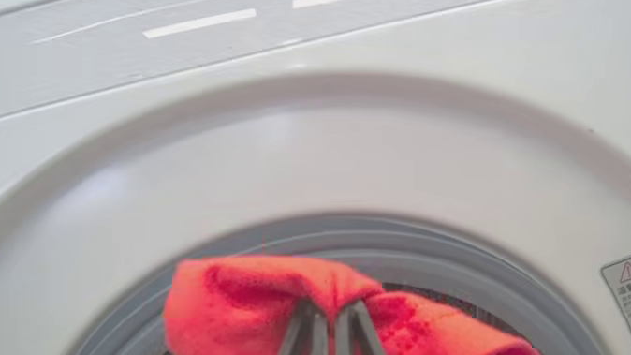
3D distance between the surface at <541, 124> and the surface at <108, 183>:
18.5 cm.
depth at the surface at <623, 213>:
20.2 cm.
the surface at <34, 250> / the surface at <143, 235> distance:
4.7 cm.
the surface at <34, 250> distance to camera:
18.9 cm.
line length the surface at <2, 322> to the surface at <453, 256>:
19.8 cm.
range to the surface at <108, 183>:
19.3 cm.
